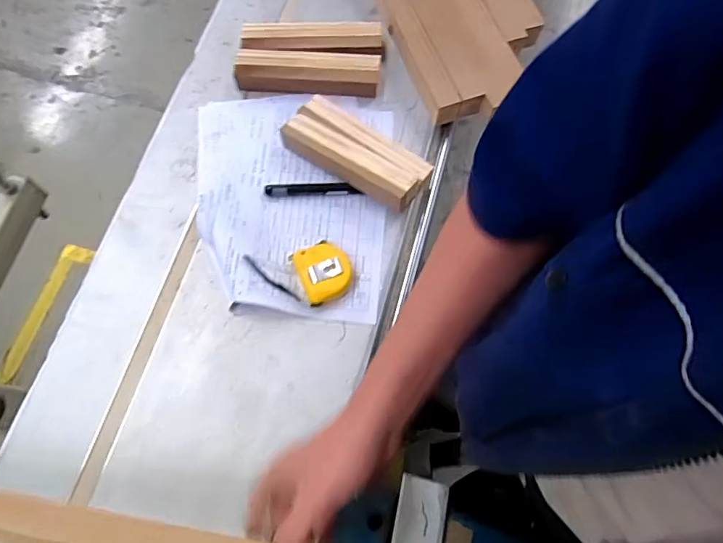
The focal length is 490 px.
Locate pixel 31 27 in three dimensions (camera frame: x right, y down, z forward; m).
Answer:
(-1.328, -0.980, 1.854)

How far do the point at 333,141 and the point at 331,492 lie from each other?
1.354ft

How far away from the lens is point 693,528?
0.912 ft

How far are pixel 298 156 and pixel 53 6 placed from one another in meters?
1.943

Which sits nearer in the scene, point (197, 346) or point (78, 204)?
point (197, 346)

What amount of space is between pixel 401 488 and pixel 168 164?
0.497 meters

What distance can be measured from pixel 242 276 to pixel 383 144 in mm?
242

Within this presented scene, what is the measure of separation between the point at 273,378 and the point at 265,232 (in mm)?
179

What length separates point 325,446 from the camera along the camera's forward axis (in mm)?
366

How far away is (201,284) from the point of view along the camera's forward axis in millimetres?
584

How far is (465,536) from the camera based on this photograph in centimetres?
54.5

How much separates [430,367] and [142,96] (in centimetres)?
165.2

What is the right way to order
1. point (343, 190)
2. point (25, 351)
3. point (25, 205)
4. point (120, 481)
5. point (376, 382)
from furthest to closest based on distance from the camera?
point (25, 351) → point (25, 205) → point (343, 190) → point (120, 481) → point (376, 382)

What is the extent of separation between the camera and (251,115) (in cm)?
66.9

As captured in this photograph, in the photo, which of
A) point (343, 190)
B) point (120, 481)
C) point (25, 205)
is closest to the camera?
point (120, 481)

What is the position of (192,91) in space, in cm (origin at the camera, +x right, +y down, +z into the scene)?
(-24.2, -25.7, 67.6)

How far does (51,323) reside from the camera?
54.73 inches

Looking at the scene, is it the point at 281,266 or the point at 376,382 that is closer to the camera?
the point at 376,382

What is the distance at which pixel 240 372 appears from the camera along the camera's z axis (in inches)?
21.86

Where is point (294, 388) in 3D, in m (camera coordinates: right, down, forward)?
(-0.078, 0.133, 0.553)

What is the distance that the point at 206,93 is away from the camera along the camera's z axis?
676mm

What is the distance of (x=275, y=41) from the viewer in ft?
2.199

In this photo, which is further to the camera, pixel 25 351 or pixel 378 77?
pixel 25 351
